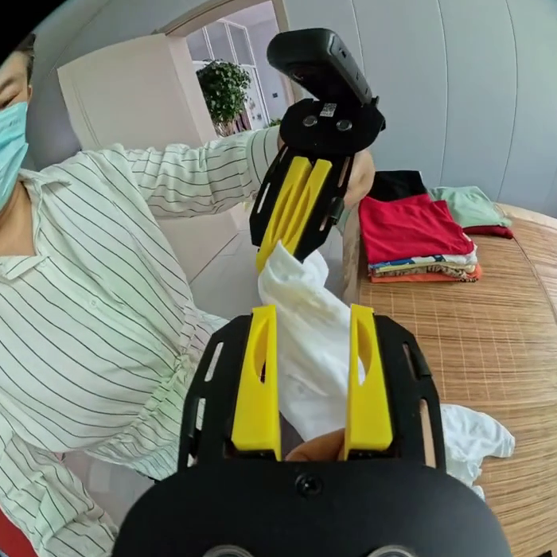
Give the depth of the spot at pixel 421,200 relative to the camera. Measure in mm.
Somewhere near 636 millimetres.

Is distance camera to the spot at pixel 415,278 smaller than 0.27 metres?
no

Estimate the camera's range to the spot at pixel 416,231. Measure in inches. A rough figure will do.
Roughly 22 inches.

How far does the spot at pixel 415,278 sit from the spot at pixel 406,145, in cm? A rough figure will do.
roughly 126 centimetres

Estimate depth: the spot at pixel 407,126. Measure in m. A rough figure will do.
1.17 metres.

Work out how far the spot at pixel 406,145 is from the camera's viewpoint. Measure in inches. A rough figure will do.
Estimated at 50 inches.

